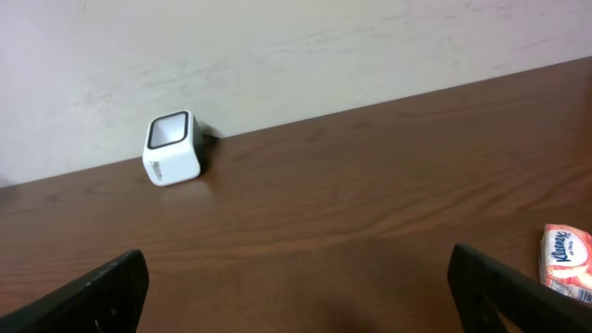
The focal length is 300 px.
Operator: Which would the camera see as farther away: the spot at (30,33) or the spot at (548,166)?
Robot: It would be the spot at (30,33).
Operator: depth from camera for the spot at (169,106)
Robot: It's about 592 mm away.
Operator: Find how much deeper the spot at (288,126) is than the spot at (549,233) in this image.
Robot: 378 mm more distance.
Operator: What's the depth of the spot at (183,91) in this frame?
Robot: That's 577 mm.
Operator: What distance separates the spot at (195,102) from the camera?
Robot: About 591 mm from the camera.
Operator: What's the length of the vector from the spot at (169,106) to the spot at (549,233)?
Robot: 597 mm
